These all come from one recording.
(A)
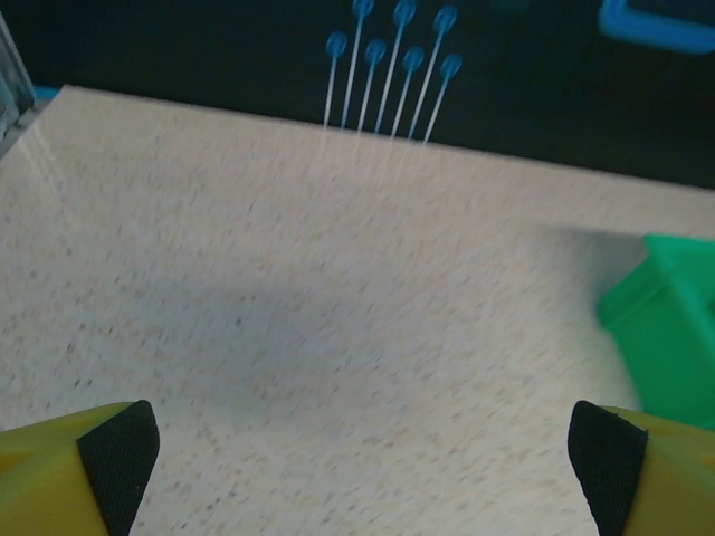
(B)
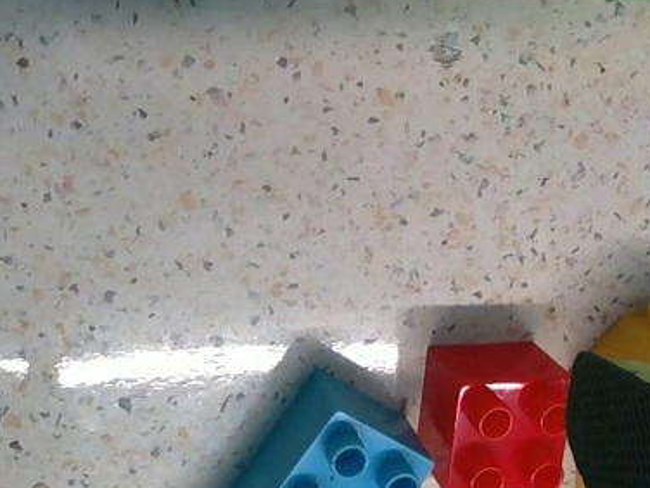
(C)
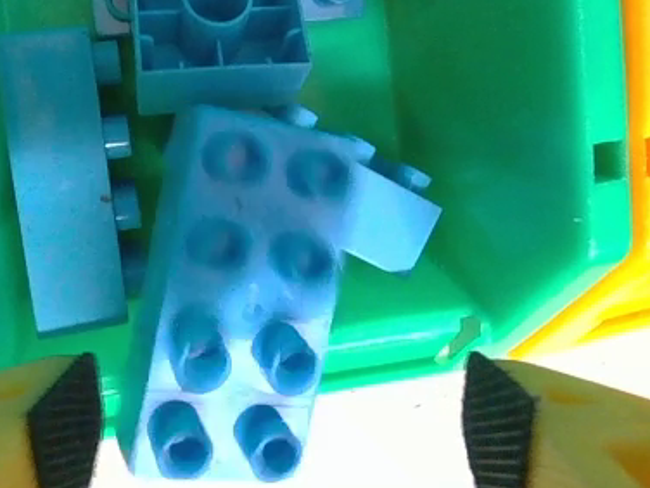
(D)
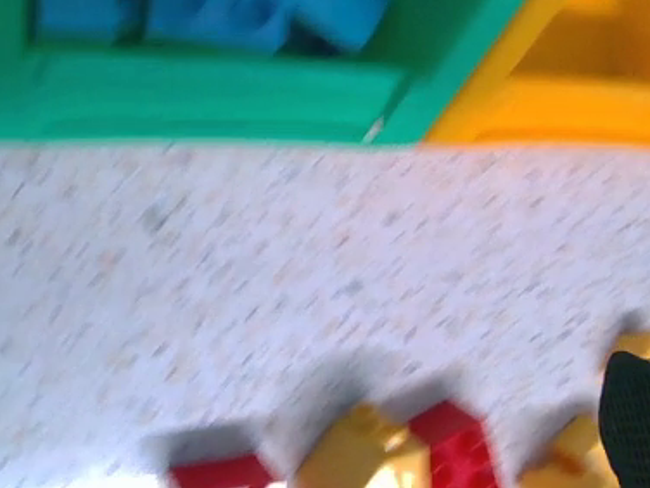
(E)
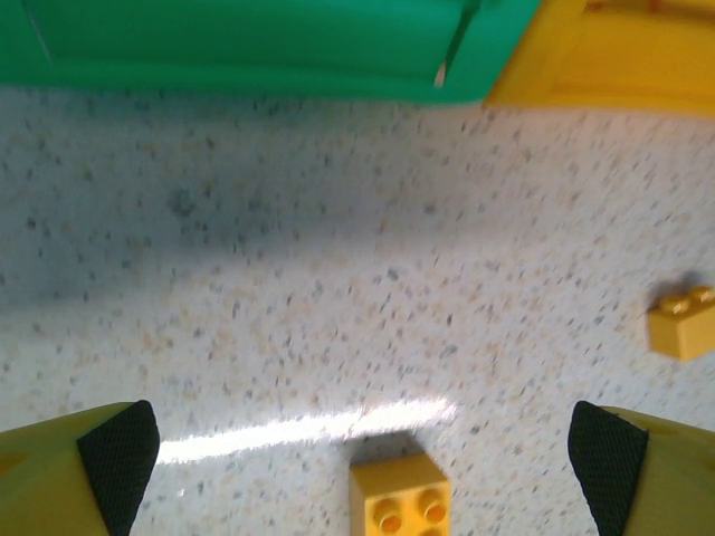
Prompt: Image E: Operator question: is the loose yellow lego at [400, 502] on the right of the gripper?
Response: Yes

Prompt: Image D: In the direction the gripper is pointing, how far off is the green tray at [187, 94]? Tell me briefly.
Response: Approximately 8.6 cm.

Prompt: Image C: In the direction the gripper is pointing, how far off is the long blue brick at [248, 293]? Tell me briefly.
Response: The long blue brick at [248, 293]: 2.8 cm.

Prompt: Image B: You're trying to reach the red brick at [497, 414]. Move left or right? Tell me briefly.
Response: Confirmed: right.

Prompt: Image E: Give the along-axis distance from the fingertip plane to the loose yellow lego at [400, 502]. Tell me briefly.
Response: 2.6 cm in the pointing direction.

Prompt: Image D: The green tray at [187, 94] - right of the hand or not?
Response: No

